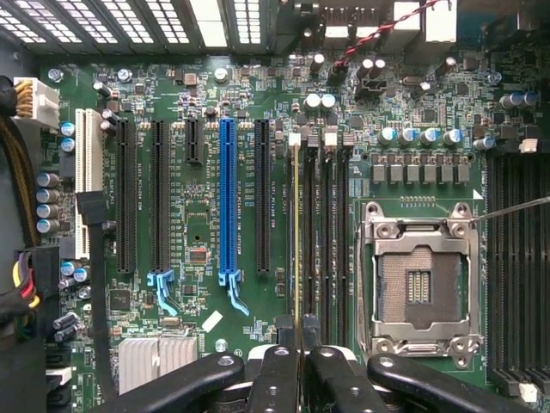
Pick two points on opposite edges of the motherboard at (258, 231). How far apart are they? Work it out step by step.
Real size ≈ 27.5 cm
Opposite edges: (43, 236), (487, 226)
Size in the image = √((487 − 43)² + (236 − 226)²) = 444 px
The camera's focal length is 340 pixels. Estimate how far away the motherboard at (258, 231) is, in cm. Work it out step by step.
Depth = focal length × real size / size in the image = 340 × 27.5 / 444 = 21.1 cm
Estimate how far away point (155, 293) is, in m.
0.207
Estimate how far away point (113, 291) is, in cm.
20.5
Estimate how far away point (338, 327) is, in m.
0.207
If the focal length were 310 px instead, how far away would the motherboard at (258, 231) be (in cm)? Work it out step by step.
Depth = focal length × real size / size in the image = 310 × 27.5 / 444 = 19.2 cm
